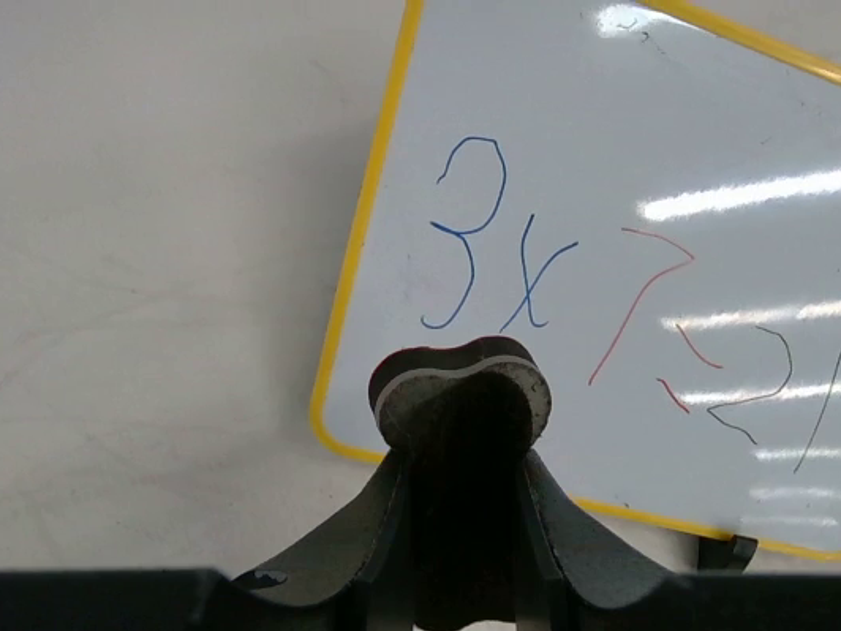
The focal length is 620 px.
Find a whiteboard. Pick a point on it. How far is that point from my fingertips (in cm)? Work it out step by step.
Where the fingertips would meet: at (468, 461), depth ≈ 14.9 cm
Whiteboard: at (721, 244), depth ≈ 25.3 cm
Ahead = object depth - fingertip depth = 25.3 - 14.9 = 10.4 cm
Right of the fingertips ≈ 10.3 cm
Down from the fingertips ≈ -7.7 cm
Distance = √(ahead² + right² + down²) = √(10.4² + 10.3² + (-7.7)²) = 16.5 cm
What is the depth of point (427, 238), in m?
0.245
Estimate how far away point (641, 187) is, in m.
0.241
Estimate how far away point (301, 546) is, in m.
0.089
